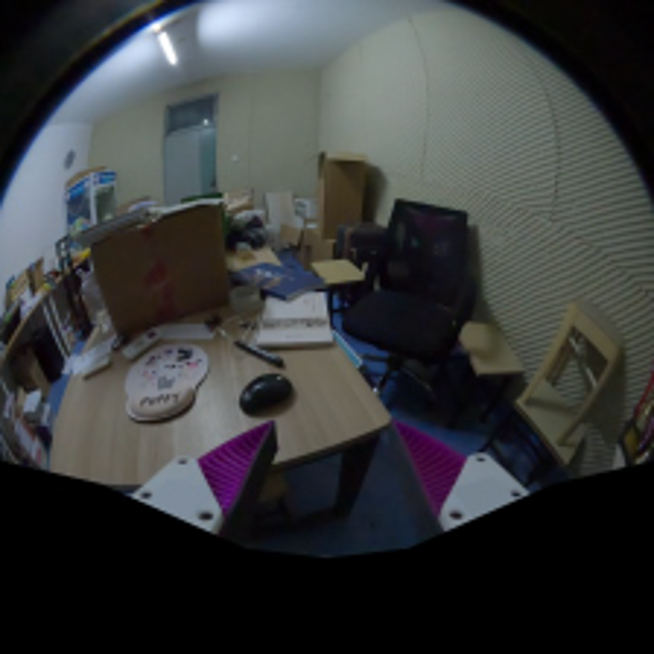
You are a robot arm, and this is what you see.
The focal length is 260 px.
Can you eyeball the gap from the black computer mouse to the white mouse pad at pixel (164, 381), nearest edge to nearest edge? ~10.2 cm.
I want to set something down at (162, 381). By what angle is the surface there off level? ~2 deg.
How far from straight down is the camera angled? ~56 deg.
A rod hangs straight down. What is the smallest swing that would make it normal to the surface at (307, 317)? ~1 deg.
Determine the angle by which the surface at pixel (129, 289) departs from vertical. ~2 deg.
